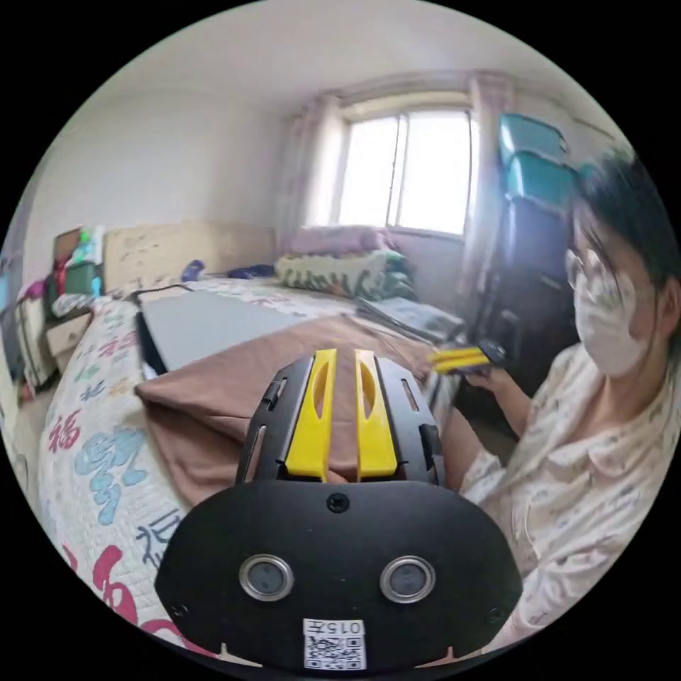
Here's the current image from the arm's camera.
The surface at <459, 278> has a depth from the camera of 5.1 ft.
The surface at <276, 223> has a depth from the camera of 9.1 ft.
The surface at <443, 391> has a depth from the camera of 1.9 ft.
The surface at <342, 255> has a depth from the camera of 5.1 ft.
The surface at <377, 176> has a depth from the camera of 6.5 ft.
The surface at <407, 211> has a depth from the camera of 6.4 ft.
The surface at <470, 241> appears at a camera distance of 4.4 ft.
